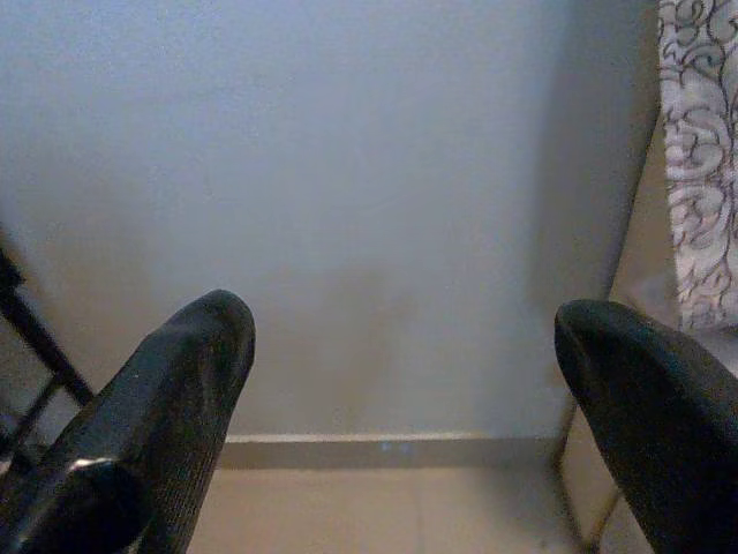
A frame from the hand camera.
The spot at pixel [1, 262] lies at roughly 57.1 centimeters from the camera.
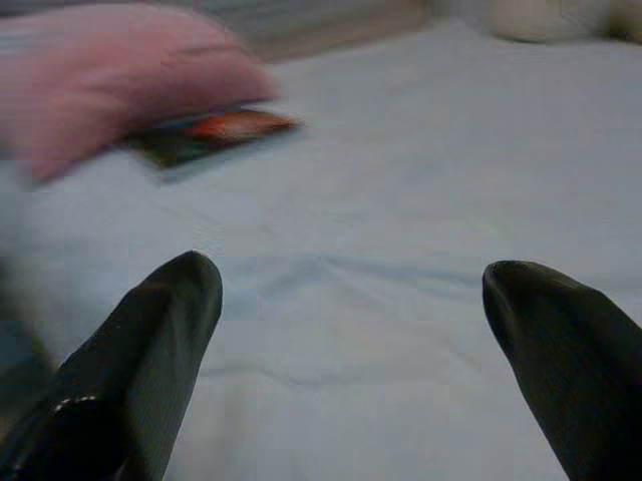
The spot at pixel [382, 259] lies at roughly 31.1 centimeters from the camera.
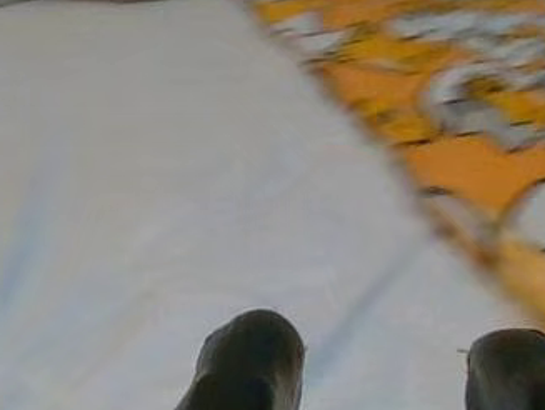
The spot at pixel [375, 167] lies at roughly 53.8 centimeters from the camera.
